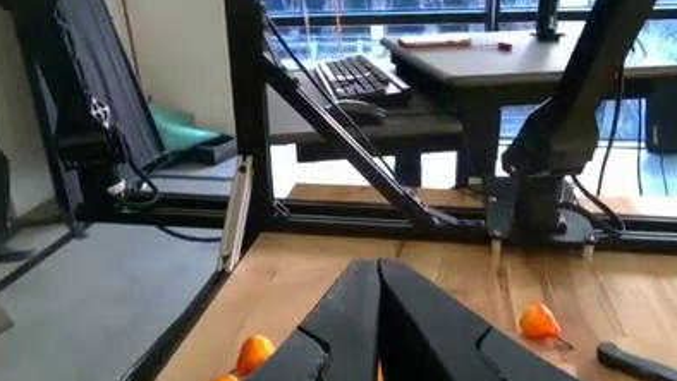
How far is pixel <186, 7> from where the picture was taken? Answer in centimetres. 338.4 centimetres
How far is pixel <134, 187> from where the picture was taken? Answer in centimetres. 82.6 centimetres
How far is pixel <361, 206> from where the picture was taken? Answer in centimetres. 78.1 centimetres
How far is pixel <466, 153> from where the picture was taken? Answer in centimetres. 102.2 centimetres
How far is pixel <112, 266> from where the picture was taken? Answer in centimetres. 238.9 centimetres
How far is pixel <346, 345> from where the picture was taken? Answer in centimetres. 6.9 centimetres
